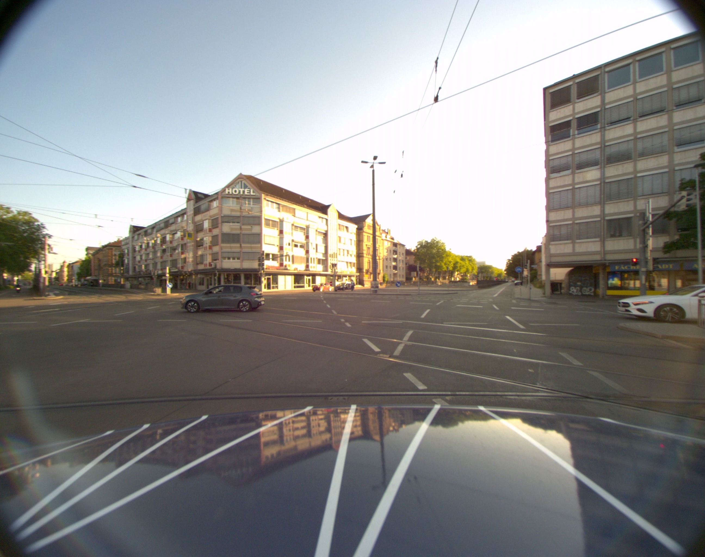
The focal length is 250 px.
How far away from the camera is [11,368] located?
190 inches

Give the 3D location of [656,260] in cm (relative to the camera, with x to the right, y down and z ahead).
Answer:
(2330, -157, 1905)

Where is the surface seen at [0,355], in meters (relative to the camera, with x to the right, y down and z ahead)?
(-7.99, 1.67, 5.60)

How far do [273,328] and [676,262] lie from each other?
1064 inches

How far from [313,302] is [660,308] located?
1698 cm

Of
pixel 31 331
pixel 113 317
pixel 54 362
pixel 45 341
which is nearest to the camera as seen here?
pixel 54 362

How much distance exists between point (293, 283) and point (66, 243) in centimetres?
2904

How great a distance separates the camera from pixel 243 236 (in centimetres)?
4106

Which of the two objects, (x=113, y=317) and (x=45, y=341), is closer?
(x=45, y=341)

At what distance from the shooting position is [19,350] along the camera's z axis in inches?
235

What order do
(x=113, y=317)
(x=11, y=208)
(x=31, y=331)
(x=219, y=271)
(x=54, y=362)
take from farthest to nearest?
(x=11, y=208) → (x=219, y=271) → (x=113, y=317) → (x=31, y=331) → (x=54, y=362)

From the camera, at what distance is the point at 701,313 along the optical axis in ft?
23.8

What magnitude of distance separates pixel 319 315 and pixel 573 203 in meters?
24.8

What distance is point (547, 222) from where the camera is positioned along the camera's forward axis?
23.0m

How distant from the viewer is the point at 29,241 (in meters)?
60.0

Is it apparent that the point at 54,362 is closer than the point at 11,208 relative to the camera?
Yes

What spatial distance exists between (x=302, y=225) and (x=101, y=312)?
38500 millimetres

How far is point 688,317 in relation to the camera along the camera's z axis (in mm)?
8671

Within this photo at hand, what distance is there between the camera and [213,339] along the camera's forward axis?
7239mm

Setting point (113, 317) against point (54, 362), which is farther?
point (113, 317)

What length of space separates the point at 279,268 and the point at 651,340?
43997 mm

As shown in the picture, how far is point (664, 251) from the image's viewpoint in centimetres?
1762

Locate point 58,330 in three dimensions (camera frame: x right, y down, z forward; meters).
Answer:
(-10.22, 1.68, 8.56)
